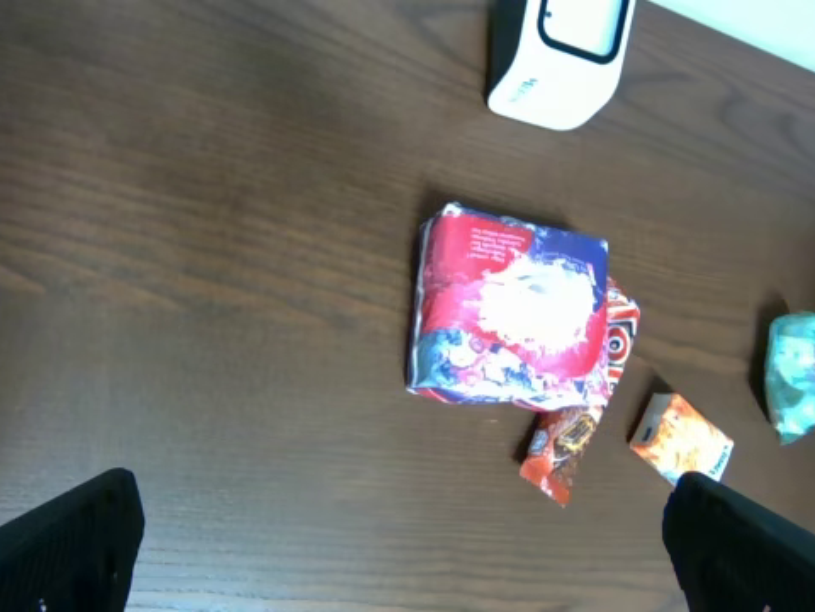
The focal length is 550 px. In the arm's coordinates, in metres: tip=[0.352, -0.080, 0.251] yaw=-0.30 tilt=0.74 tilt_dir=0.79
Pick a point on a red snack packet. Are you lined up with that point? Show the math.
Red snack packet: pixel (567, 425)
Spot straight below the gripper: (229, 437)
Gap right in the image: about 0.225 m
Gap up in the image: about 0.008 m
Image right, in the arm's axes = (cos(yaw), sin(yaw)) = (cos(-0.30), sin(-0.30)) = (0.955, -0.296)
Image up, in the arm's axes = (-sin(yaw), cos(yaw)) = (0.296, 0.955)
Move = gap right * image right + gap up * image up = 0.225 * (0.955, -0.296) + 0.008 * (0.296, 0.955) = (0.217, -0.059) m
Target = tip + move = (0.352, -0.080) + (0.217, -0.059) = (0.569, -0.139) m
Length of the move = sqrt(0.217^2 + (-0.059)^2) = 0.225 m
Lined up (within 0.02 m)? 0.225 >= 0.02, so no
